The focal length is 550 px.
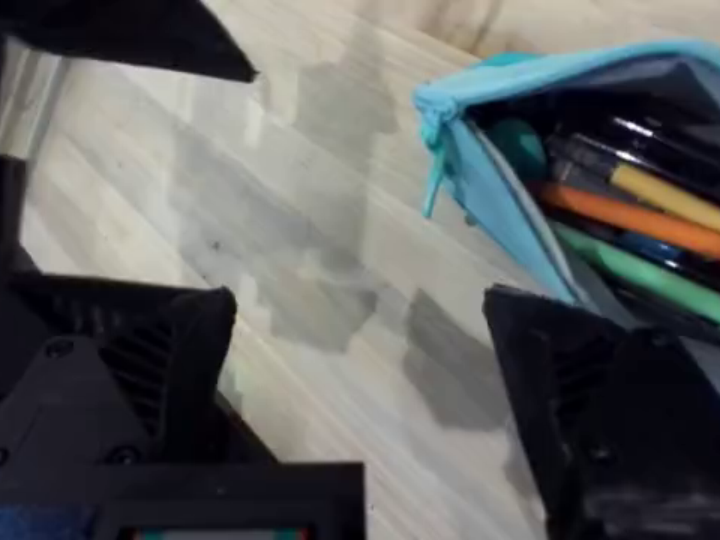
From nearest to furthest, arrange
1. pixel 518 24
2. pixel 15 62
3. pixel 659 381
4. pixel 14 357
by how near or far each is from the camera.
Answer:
pixel 659 381, pixel 14 357, pixel 518 24, pixel 15 62

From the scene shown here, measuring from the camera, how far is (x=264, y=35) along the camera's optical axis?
1.293 feet

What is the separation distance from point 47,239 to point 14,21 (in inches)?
15.82

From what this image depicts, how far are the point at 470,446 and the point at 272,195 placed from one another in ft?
0.691

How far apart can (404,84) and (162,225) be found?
23.9 cm

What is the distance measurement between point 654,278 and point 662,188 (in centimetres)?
3.7

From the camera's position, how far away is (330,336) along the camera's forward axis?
35.6 centimetres

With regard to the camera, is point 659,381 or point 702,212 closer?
point 659,381

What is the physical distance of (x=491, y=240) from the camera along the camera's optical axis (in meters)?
0.299

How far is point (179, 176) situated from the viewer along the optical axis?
44.2cm

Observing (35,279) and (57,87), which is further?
(57,87)

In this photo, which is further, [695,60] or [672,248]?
[672,248]

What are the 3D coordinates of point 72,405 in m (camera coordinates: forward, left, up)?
(0.126, 0.066, -0.031)

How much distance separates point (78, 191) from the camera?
52.3 cm

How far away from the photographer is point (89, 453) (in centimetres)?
11.2

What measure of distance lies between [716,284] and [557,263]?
0.217ft

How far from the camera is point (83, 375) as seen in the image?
0.135 metres

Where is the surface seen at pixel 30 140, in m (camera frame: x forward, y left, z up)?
(0.562, 0.341, 0.134)

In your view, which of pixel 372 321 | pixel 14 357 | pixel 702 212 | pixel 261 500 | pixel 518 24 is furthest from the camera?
pixel 372 321

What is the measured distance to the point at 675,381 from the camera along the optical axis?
12.8 cm

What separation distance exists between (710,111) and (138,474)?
8.91 inches

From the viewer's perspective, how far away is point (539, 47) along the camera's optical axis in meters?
0.287

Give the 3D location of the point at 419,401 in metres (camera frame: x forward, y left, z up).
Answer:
(0.320, -0.034, -0.076)
